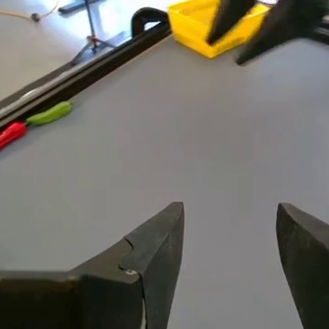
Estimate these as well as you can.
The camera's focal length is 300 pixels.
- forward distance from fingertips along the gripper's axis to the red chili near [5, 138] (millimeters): 224
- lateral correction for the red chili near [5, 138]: left
